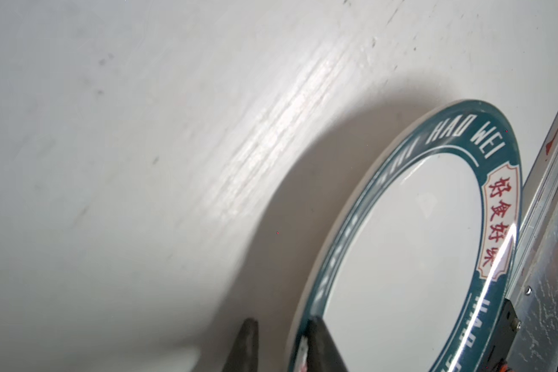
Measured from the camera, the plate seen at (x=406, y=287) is 14.3 centimetres away.
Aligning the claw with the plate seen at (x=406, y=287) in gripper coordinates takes 6.4 centimetres to the right and 2.7 centimetres down.
